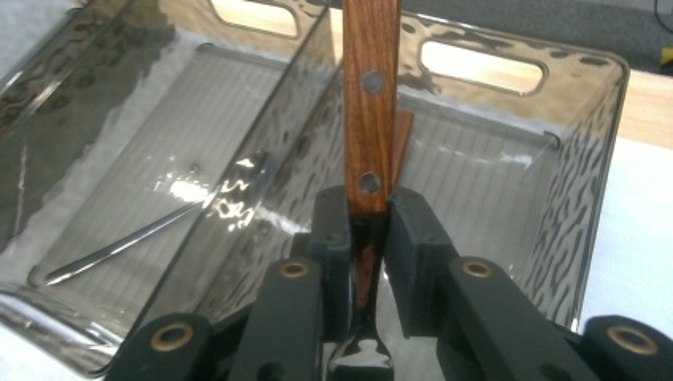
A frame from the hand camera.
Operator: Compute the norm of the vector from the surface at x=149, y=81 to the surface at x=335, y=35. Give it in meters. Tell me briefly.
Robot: Straight-line distance, the surface at x=149, y=81 to the surface at x=335, y=35: 0.178 meters.
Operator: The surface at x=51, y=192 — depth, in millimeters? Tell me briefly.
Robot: The distance from the camera to the surface at x=51, y=192 is 269 millimeters.
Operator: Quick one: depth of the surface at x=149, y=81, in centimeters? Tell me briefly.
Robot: The camera sees the surface at x=149, y=81 at a depth of 31.2 centimeters.
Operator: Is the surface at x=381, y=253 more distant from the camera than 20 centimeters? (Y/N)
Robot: N.
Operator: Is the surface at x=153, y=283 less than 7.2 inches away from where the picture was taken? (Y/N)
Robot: N.
